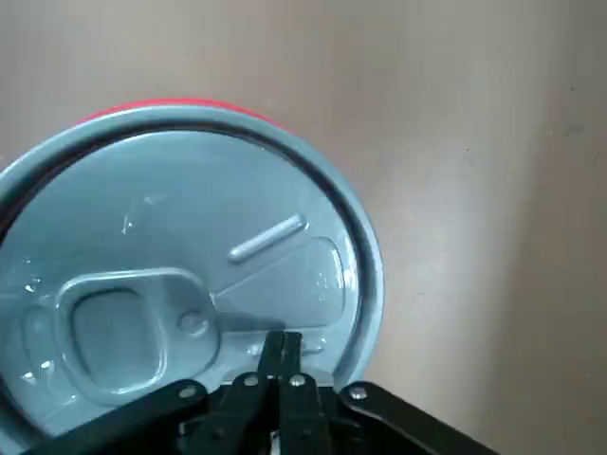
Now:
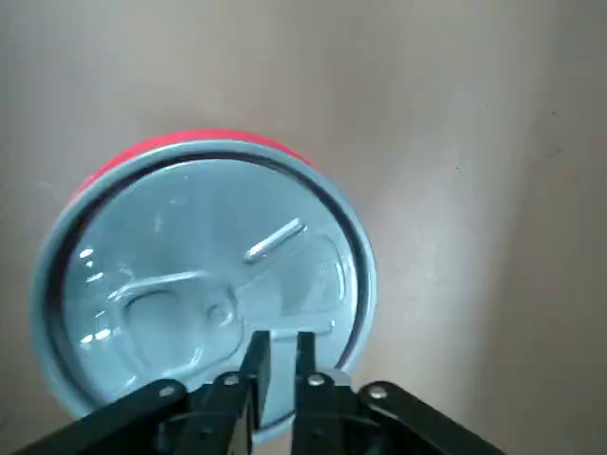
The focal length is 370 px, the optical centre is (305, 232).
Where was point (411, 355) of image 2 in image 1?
[415, 354]
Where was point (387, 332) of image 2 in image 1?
[390, 329]
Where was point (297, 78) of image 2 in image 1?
[291, 52]
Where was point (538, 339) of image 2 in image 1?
[549, 336]
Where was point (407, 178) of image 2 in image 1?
[411, 164]
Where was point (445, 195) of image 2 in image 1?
[452, 182]
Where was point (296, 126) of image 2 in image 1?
[290, 106]
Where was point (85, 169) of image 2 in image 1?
hidden
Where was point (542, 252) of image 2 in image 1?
[554, 243]
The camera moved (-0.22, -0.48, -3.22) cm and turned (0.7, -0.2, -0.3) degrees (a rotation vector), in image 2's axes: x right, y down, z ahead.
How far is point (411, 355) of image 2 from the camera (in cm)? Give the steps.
Match in image 1: (415, 354)
Lens distortion: small
Corrected for the turn = (415, 354) rotated by (-0.7, 0.2, 0.3) degrees = (416, 360)
Shift in x = 416 − 411 = 5 px, too small to triangulate
Estimated depth ≈ 47.7 cm
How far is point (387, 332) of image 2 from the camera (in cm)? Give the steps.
Match in image 1: (390, 329)
Lens distortion: small
Corrected for the turn = (390, 329) rotated by (-0.7, 0.2, 0.3) degrees = (391, 334)
Shift in x = 391 − 387 = 4 px, too small to triangulate
Estimated depth ≈ 46.0 cm
